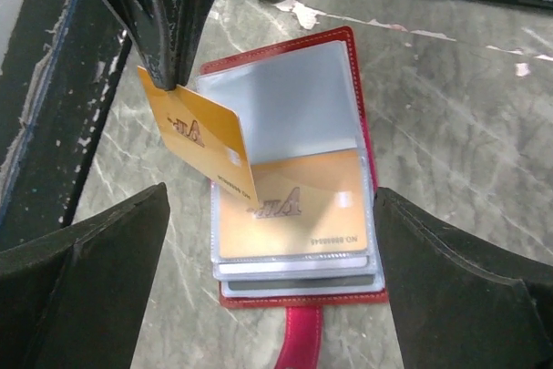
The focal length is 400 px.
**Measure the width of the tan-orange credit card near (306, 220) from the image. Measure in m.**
about 0.053 m

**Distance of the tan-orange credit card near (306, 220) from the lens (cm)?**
about 21.7 cm

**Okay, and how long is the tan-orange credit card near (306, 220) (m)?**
about 0.086 m

